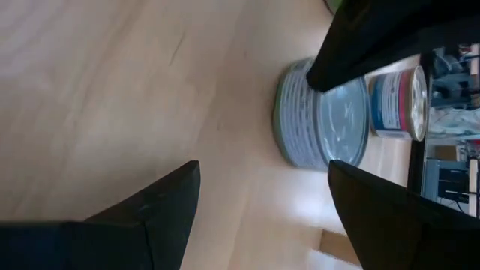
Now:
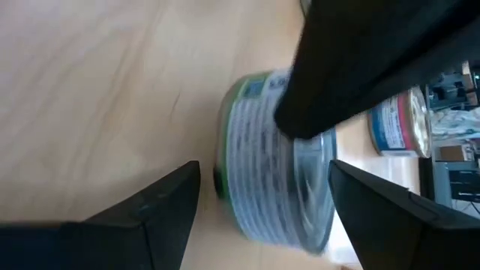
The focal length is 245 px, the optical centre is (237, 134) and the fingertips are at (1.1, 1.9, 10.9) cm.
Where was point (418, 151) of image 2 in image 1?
[411, 134]
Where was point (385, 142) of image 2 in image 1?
[381, 122]
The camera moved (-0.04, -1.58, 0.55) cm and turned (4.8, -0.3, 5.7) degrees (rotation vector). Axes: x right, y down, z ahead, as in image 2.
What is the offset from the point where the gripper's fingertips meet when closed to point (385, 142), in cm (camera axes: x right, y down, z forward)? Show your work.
Same point in image 1: (381, 122)
Lens distortion: small
With the camera's turn undone = (381, 122) rotated by (-4.8, 0.3, -5.7) degrees = (381, 128)
Disparity in y = 128 − 142 = -14 px
Pixels from centre = 128 − 134 = -6 px
Depth = (focal length × move down − pixels from centre × move ahead) / disparity = (245 × (-1.58) − (-6) × 0.55) / (-14) = (-387.1 − (-3.3)) / (-14) = -383.8 / (-14) = 27.4 cm
Right of the camera = (x − centre x) × depth / focal length = (385 − 237) × 27.4 / 245 = 16.6 cm
Down from the camera = (y − centre y) × depth / focal length = (142 − 134) × 27.4 / 245 = 0.9 cm
Offset = (right, down, depth) − fingertips = (16.6, 0.9, 27.4) − (1.1, 1.9, 10.9) = (15.5, -1.0, 16.5) cm
Between the fingers? no
